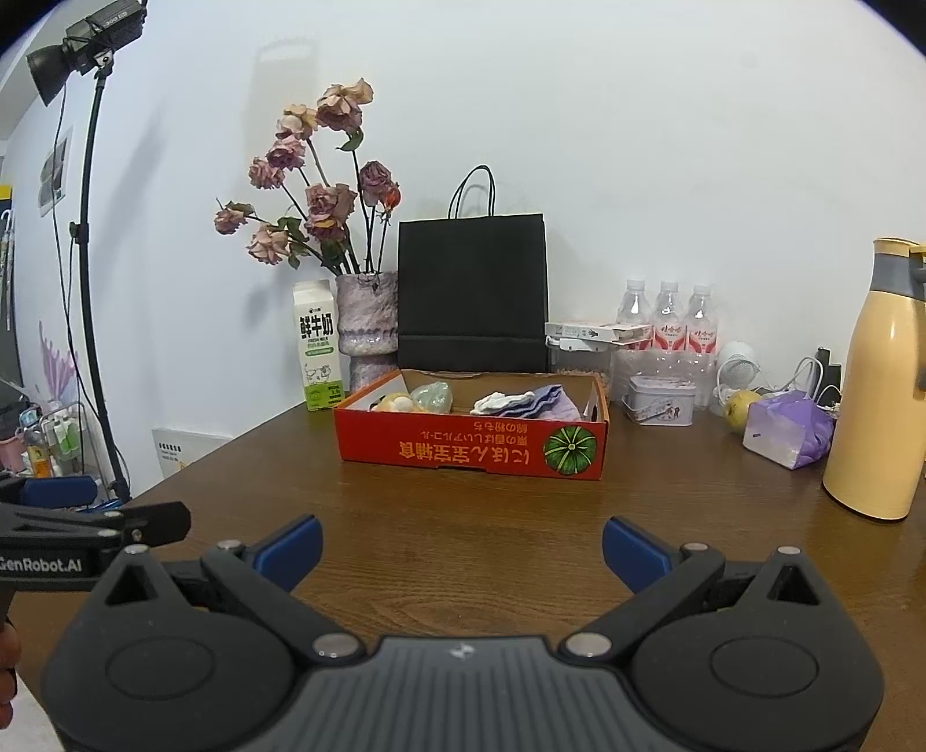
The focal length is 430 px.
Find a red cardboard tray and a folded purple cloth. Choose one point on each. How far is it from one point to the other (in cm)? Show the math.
Red cardboard tray: at (472, 443), depth ≈ 48.8 cm
Folded purple cloth: at (550, 401), depth ≈ 50.4 cm
Offset across the image ≈ 10.5 cm
Depth offset = 50.4 - 48.8 = 1.6 cm
Total distance = √(offset across the image² + depth offset²) = √(10.5² + 1.6²) = 10.6 cm
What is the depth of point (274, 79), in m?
0.72
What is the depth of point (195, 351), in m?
1.01
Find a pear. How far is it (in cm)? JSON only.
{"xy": [741, 408], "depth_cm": 55.3}
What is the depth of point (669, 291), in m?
0.67
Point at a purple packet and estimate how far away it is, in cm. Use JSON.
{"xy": [787, 431], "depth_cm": 45.4}
